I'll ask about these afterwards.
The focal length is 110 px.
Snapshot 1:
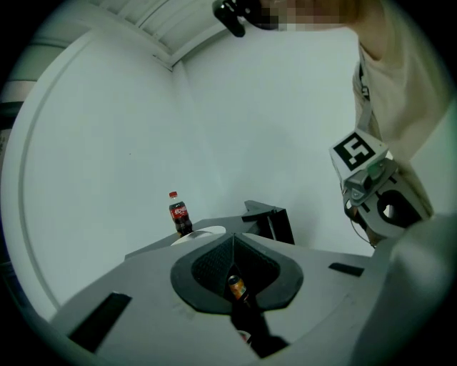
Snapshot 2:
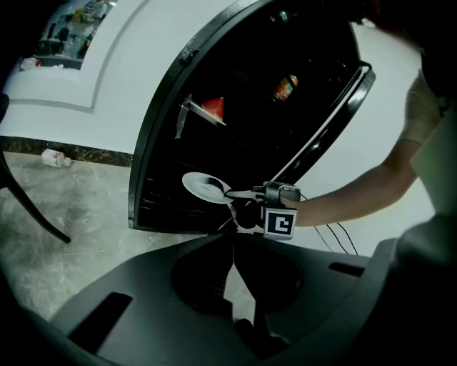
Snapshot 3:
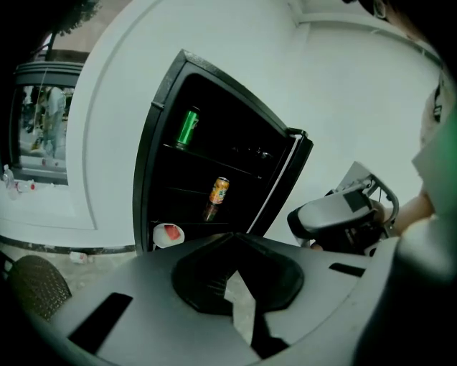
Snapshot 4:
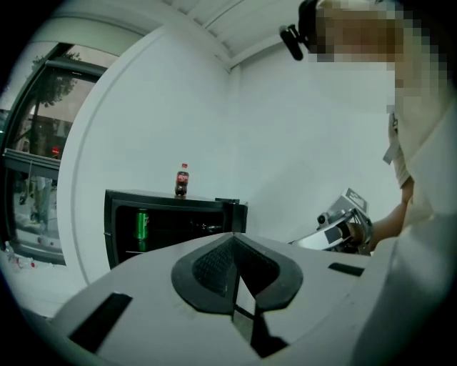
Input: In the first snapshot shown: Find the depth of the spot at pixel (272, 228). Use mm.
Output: 289
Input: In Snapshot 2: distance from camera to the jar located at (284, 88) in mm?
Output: 278
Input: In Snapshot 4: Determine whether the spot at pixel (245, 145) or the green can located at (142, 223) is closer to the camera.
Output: green can located at (142, 223)
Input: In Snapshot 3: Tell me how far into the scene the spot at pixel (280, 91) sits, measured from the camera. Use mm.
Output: 597
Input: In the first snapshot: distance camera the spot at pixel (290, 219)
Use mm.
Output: 604
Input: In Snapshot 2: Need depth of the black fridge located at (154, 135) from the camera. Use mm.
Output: 147
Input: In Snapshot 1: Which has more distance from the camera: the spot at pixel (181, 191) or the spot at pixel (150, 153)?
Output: spot at pixel (181, 191)
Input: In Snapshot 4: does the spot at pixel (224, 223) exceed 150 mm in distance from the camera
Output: Yes
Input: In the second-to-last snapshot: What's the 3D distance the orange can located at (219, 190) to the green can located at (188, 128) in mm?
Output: 261
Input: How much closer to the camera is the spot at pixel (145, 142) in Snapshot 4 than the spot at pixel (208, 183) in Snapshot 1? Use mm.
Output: 268
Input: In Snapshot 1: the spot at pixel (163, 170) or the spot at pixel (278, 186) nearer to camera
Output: spot at pixel (163, 170)
